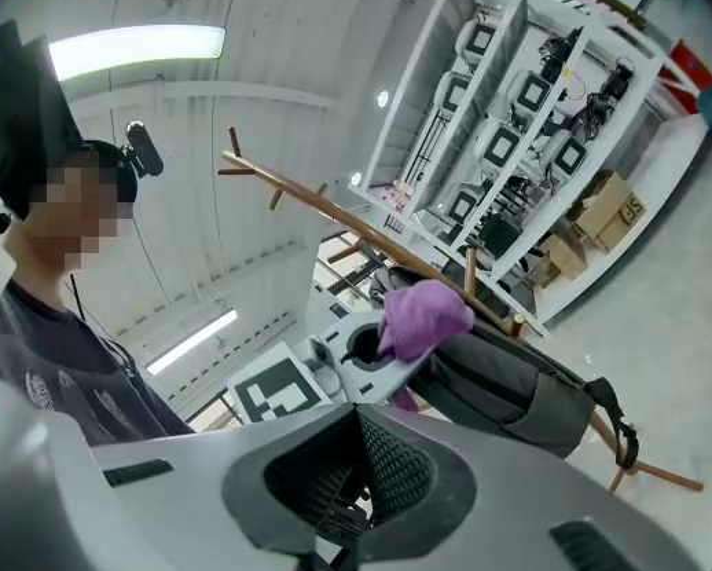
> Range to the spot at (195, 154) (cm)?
130.8 centimetres
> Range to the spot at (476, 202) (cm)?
137.6 centimetres
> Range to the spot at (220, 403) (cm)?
319.2 centimetres
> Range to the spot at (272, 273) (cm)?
324.4 centimetres
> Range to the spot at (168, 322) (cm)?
179.2 centimetres
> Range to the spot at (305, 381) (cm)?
14.4 centimetres
